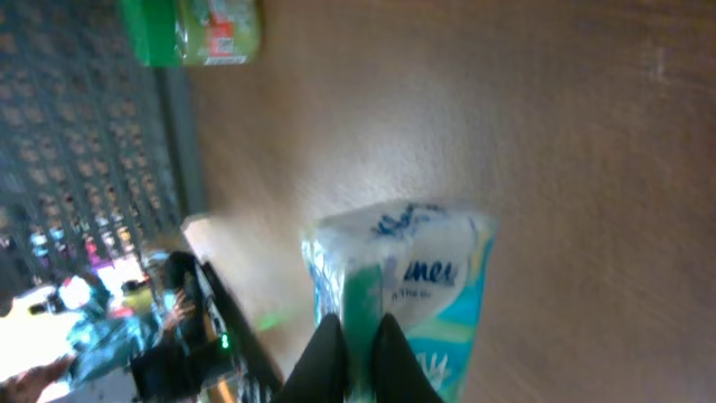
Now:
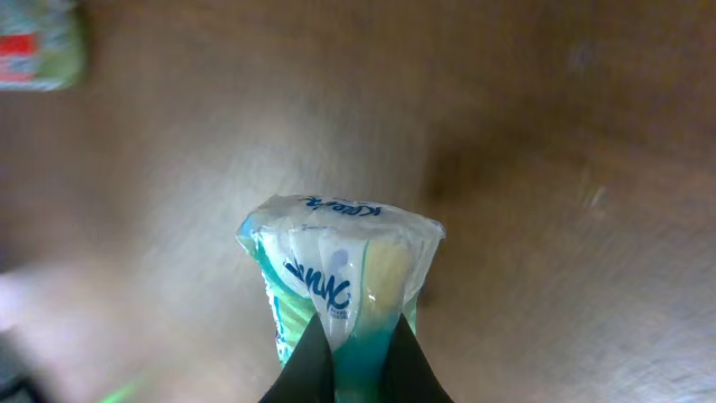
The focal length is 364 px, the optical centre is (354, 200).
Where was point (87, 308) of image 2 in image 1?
[259, 234]
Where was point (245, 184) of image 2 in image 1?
[370, 116]
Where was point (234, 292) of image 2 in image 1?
[360, 209]
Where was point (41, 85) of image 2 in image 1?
[237, 59]
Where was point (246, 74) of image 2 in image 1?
[371, 24]
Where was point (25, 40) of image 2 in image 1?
[228, 25]
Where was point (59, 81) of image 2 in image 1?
[246, 54]
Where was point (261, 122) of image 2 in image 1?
[382, 62]
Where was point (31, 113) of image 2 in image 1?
[227, 86]
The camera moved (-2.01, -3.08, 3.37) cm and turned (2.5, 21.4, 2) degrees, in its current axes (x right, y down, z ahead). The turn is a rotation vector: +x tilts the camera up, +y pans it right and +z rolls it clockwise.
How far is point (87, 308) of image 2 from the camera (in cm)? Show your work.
Same point in image 1: (259, 234)
Lens distortion: small
Corrected for the turn = (259, 234) rotated by (-2.5, -21.4, -2) degrees = (90, 265)
Shift in y = 265 - 308 = -43 px
Pixels from centre = 265 - 200 = 65 px
Depth = (focal length * move down - pixels from centre * move ahead) / shift = (364 * (-3.08) - 65 * 3.37) / (-43) = (-1121.12 - 219.05) / (-43) = -1340.17 / (-43) = 31.2 cm
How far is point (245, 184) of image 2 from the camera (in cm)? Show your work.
Same point in image 1: (370, 116)
Lens distortion: small
Corrected for the turn = (370, 116) rotated by (-2.5, -21.4, -2) degrees = (227, 130)
Shift in y = 130 - 184 = -54 px
Pixels from centre = 130 - 200 = -70 px
Depth = (focal length * move down - pixels from centre * move ahead) / shift = (364 * (-3.08) - (-70) * 3.37) / (-54) = (-1121.12 - (-235.9)) / (-54) = -885.22 / (-54) = 16.4 cm
